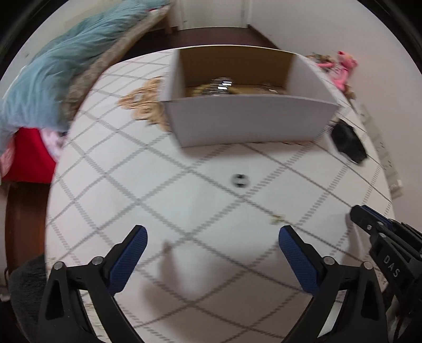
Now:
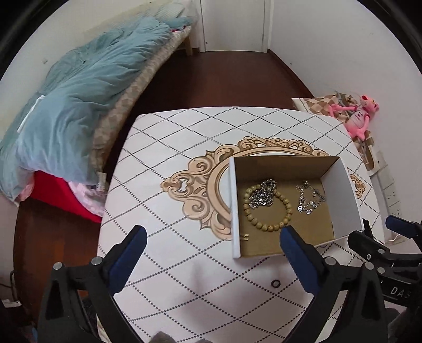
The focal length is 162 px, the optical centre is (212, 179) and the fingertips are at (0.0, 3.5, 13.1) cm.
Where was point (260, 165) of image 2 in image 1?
[211, 60]
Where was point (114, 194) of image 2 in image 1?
[76, 123]
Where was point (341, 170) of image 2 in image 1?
[300, 63]
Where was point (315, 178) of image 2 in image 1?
[277, 85]
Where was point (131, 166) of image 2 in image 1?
[95, 97]
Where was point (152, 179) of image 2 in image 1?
[110, 101]
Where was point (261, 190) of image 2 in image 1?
[215, 86]
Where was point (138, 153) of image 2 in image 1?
[102, 88]
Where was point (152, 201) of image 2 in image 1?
[107, 115]
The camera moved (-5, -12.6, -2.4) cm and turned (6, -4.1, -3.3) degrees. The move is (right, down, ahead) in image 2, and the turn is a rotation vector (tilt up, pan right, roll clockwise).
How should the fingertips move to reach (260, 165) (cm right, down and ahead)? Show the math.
In image 1: (211, 60)
Lens distortion: too large to triangulate
Depth by eye ~ 21.6 cm
Right of the camera ~ 6.7 cm
Down from the camera ~ -1.9 cm
From the fingertips = (right, down, depth) - fingertips = (6.7, -1.9, 21.6) - (0.0, 3.5, 13.1) = (6.7, -5.4, 8.5) cm
Between the fingers? no
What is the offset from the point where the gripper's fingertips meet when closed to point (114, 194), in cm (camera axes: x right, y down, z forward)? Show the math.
In image 1: (76, 123)
Lens distortion: too large to triangulate
Depth by eye ~ 26.3 cm
Right of the camera ~ -18.3 cm
Down from the camera ~ 2.9 cm
From the fingertips = (right, down, depth) - fingertips = (-18.3, 2.9, 26.3) - (0.0, 3.5, 13.1) = (-18.3, -0.6, 13.2) cm
Between the fingers? no
